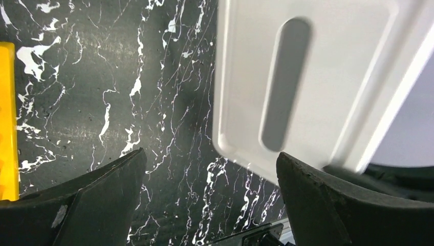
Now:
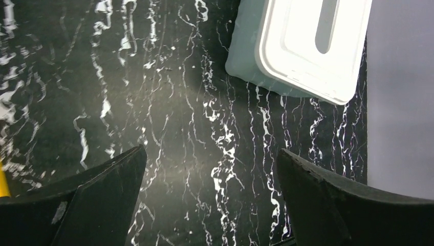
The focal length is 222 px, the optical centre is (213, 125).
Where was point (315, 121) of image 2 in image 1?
hidden
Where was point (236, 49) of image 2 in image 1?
hidden
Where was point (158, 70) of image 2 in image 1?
[193, 62]
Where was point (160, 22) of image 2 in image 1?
[208, 15]
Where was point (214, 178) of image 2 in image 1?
[209, 172]
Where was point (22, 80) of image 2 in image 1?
[59, 36]
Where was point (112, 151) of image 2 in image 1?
[130, 132]
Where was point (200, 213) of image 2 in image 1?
[188, 201]
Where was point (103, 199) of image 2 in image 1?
on the gripper
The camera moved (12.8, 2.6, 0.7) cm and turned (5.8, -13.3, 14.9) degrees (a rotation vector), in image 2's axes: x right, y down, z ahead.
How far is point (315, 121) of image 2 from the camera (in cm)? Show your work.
Match in image 1: hidden, so can't triangulate
Estimated depth ≈ 56.8 cm
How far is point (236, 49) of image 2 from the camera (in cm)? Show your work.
Match in image 1: hidden, so can't triangulate
Estimated depth ≈ 40.4 cm
